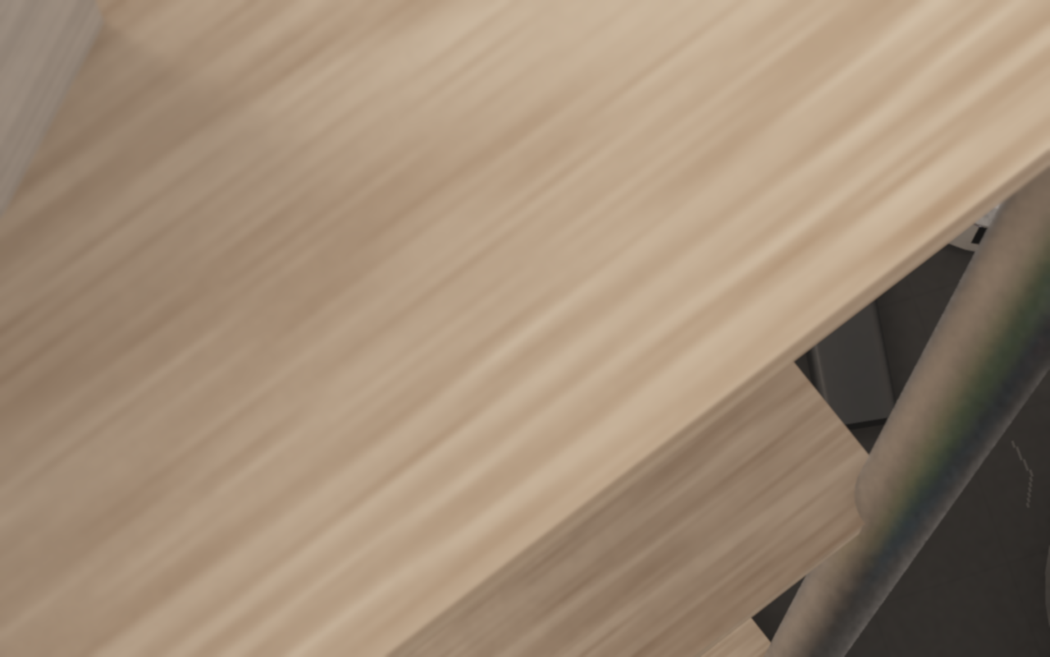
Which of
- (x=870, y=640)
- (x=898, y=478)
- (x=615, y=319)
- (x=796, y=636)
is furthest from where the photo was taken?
(x=870, y=640)

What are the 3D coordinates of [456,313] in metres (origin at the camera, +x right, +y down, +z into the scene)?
(-0.007, -0.002, 0.333)

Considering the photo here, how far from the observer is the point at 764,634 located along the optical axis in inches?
34.00

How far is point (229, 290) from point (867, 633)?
0.549 meters

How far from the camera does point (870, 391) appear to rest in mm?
868

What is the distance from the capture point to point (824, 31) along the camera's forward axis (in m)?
0.339

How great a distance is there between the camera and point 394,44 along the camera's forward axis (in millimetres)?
339

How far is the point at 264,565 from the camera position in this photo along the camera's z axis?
32.7 centimetres

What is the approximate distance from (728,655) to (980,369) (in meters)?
0.404

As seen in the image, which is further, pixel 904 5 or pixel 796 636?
pixel 796 636

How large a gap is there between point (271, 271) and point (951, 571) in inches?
21.84

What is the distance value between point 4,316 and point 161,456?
0.85 inches

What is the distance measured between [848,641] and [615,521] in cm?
15.5

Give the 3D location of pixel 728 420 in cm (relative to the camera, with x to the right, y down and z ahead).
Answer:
(3.7, 1.7, 59.7)

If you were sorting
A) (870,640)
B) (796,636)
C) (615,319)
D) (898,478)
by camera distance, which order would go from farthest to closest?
(870,640) > (796,636) > (898,478) > (615,319)

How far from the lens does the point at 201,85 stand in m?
0.338

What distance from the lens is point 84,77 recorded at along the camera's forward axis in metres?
0.339

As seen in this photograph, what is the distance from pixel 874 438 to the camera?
0.875 meters

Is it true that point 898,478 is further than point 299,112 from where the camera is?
Yes

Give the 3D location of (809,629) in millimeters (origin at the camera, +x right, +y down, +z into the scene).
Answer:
(62, 66, 726)

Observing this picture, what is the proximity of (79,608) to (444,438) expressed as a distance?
4.0cm

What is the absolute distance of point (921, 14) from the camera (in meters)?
0.340

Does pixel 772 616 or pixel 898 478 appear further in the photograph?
pixel 772 616
